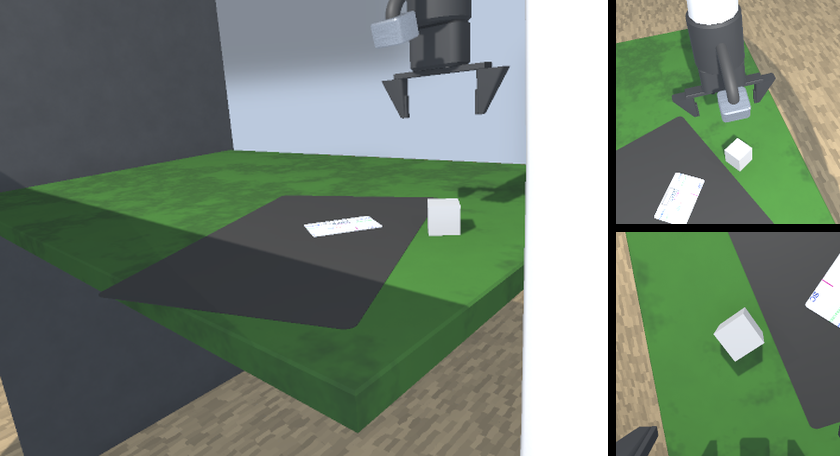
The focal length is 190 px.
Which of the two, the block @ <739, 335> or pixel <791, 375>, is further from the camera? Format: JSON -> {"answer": "pixel <791, 375>"}
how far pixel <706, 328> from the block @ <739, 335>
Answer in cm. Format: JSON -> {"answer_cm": 5.1}
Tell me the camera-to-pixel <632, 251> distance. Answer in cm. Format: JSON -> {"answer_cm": 19.3}
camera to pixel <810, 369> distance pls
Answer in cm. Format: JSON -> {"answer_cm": 21.3}
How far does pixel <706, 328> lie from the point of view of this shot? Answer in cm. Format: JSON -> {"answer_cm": 21.2}
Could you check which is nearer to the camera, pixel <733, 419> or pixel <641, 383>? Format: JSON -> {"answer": "pixel <733, 419>"}
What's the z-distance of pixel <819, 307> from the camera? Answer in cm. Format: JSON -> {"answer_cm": 18.6}
